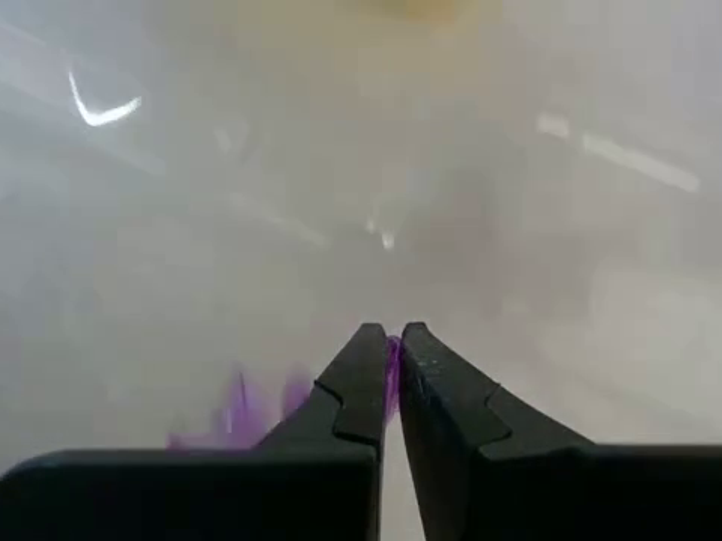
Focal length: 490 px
- I'm trying to tell which is farther from the camera, the spot at (683, 284) or the spot at (119, 111).
- the spot at (119, 111)
- how about the spot at (479, 308), is it farther than 4.1 inches from the camera
Answer yes or no.
- yes
- Relative to the camera, is the spot at (606, 146) farther off than the spot at (242, 438)? Answer yes or no.
- no
- Which is the more distant of the spot at (585, 81) and the spot at (146, 143)?
- the spot at (146, 143)
- Taking depth into account, what's the distance between the spot at (683, 284) and the spot at (119, 111)? Answer in inches.
- 9.2 inches
